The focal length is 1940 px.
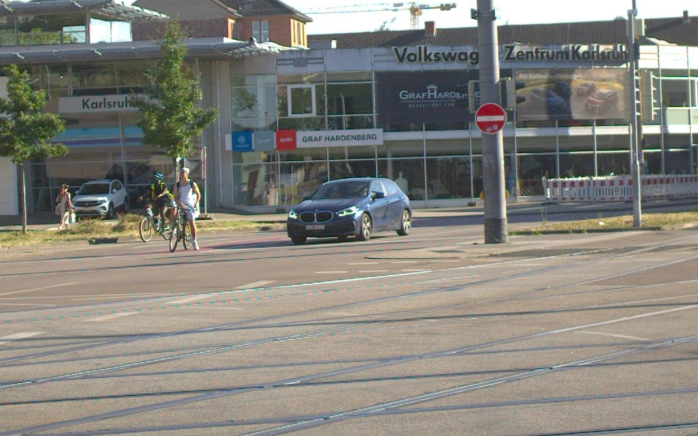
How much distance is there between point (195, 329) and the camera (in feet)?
65.0

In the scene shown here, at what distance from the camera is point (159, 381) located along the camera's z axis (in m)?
14.6

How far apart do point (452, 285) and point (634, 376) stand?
12.1m

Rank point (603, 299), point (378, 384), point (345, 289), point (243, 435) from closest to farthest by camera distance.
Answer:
point (243, 435) → point (378, 384) → point (603, 299) → point (345, 289)

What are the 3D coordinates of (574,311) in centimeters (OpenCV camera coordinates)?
(240, 99, 2081)

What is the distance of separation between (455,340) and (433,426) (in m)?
5.84

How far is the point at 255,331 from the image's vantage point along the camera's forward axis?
19.2 meters

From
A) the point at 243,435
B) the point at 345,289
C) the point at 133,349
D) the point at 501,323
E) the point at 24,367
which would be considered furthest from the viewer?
the point at 345,289

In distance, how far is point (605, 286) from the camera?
2502 centimetres

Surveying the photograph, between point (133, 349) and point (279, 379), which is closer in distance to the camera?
point (279, 379)

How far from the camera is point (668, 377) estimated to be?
13.9 meters

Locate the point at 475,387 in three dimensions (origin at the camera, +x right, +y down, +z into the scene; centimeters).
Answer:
(89, 118, 1370)

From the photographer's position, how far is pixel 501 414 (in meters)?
12.2

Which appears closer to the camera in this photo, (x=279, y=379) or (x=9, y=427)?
(x=9, y=427)

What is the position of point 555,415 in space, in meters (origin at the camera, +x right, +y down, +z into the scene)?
(1.27, 1.21, 12.01)

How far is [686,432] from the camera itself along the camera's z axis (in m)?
11.1

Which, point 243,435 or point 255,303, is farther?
point 255,303

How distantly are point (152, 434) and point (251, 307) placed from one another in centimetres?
1156

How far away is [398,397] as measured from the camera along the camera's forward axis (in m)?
13.1

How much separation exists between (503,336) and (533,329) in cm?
74

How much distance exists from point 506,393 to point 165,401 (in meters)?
2.36

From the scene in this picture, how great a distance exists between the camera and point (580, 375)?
47.0ft

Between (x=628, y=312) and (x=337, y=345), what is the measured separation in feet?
13.6
